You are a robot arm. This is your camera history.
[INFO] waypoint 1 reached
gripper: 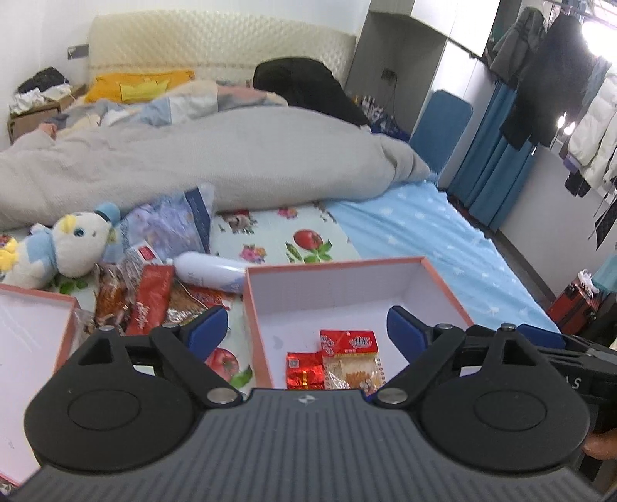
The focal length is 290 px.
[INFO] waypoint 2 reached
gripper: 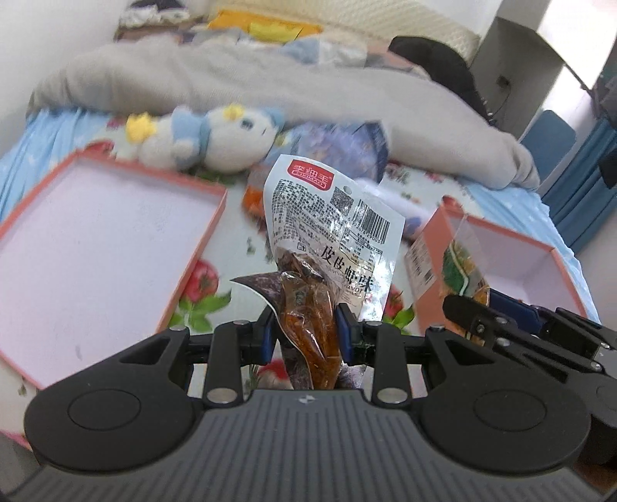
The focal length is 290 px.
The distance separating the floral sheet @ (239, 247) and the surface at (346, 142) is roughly 27.2 centimeters.
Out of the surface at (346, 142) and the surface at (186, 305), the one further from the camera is the surface at (346, 142).
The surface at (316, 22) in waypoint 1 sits 158.7 centimeters from the camera.
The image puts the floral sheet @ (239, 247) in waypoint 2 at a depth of 39.0 centimeters.
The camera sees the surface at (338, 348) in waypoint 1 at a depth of 44.4 centimeters.
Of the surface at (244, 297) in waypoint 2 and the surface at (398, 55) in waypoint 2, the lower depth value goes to the surface at (244, 297) in waypoint 2.
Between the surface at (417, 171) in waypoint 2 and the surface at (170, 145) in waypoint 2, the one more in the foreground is the surface at (170, 145) in waypoint 2.
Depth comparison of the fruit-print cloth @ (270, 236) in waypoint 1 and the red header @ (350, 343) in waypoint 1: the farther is the fruit-print cloth.
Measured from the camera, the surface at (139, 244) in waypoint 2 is 33.8 centimeters away.
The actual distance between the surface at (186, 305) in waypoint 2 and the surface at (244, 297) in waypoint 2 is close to 7.1 centimeters.
